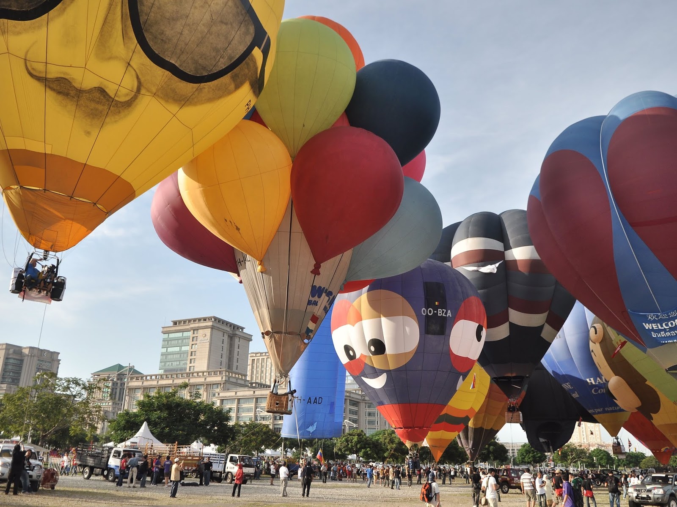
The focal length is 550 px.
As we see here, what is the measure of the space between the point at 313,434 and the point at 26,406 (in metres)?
16.7

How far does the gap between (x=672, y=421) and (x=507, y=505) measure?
7.18 m

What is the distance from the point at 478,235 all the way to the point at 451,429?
7.67 metres

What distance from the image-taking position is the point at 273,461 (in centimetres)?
4250

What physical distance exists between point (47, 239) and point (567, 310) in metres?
17.3

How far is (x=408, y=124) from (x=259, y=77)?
418 centimetres

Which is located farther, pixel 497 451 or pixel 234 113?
pixel 497 451

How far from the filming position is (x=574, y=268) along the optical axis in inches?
523

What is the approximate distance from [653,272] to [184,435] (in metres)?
38.1

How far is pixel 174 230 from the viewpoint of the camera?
11766 mm

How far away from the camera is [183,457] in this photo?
2211cm

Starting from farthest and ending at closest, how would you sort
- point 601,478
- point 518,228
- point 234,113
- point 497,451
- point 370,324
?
point 497,451 > point 601,478 > point 518,228 > point 370,324 > point 234,113

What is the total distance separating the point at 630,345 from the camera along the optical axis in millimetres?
19203

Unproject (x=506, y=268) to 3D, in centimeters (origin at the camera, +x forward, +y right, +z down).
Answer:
(1948, 592, 53)

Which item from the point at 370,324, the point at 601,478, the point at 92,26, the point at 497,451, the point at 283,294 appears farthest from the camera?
the point at 497,451

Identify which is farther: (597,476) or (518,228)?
(597,476)

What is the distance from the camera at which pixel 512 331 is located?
19219 millimetres

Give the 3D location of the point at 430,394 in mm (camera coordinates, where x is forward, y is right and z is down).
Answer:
(16344, 2738, 4192)

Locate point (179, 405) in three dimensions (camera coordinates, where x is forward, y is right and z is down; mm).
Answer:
(42969, -12405, 11878)

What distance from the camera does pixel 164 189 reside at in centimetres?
1162

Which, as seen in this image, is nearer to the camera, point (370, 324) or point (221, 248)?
point (221, 248)

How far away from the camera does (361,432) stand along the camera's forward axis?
60781 millimetres

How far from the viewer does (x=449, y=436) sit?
21.6 meters
